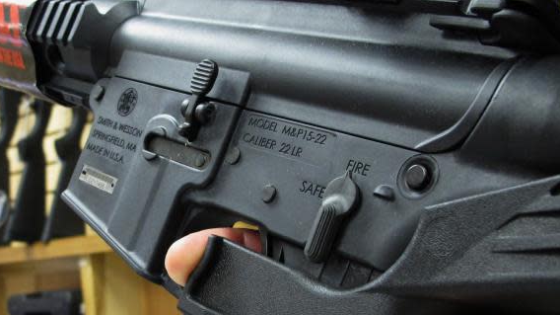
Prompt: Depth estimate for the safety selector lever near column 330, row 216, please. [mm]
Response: 299

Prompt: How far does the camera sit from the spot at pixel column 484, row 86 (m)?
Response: 0.291

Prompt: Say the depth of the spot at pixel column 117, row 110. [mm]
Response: 340

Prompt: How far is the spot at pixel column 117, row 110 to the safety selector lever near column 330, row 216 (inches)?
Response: 3.2

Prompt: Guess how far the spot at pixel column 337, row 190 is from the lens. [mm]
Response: 301

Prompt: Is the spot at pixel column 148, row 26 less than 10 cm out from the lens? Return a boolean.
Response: false

